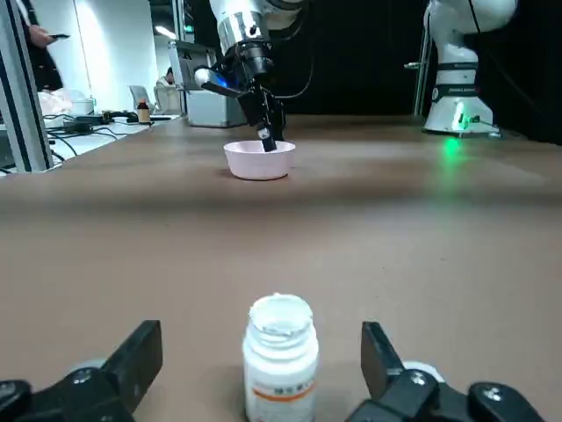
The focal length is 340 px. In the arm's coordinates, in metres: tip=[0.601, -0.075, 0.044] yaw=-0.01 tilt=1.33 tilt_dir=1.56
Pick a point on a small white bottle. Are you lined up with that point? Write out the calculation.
Small white bottle: pixel (278, 357)
Spot straight below the gripper: (264, 326)
Error right in the picture ≈ 0.006 m
Error up in the picture ≈ -0.018 m
Picture right, in the arm's axes = (cos(yaw), sin(yaw)) = (cos(-0.01), sin(-0.01)) = (1.000, -0.010)
Picture up, in the arm's axes = (-sin(yaw), cos(yaw)) = (0.010, 1.000)
Move = error right · picture right + error up · picture up = 0.006 · (1.000, -0.010) + (-0.018) · (0.010, 1.000) = (0.006, -0.018) m
Goal = tip + move = (0.601, -0.075) + (0.006, -0.018) = (0.607, -0.093) m
Distance to move = √(0.006² + (-0.018)²) = 0.019 m
Lined up (within 0.02 m)? 0.019 < 0.02, so yes
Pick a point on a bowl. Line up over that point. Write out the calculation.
Bowl: pixel (260, 159)
Spot straight below the gripper: (264, 326)
Error right in the picture ≈ -0.033 m
Error up in the picture ≈ 0.392 m
Picture right, in the arm's axes = (cos(yaw), sin(yaw)) = (cos(-0.01), sin(-0.01)) = (1.000, -0.010)
Picture up, in the arm's axes = (-sin(yaw), cos(yaw)) = (0.010, 1.000)
Move = error right · picture right + error up · picture up = -0.033 · (1.000, -0.010) + 0.392 · (0.010, 1.000) = (-0.029, 0.392) m
Goal = tip + move = (0.601, -0.075) + (-0.029, 0.392) = (0.572, 0.317) m
Distance to move = √((-0.029)² + 0.392²) = 0.393 m
Lined up to begin with (within 0.02 m)? 0.393 ≥ 0.02, so no
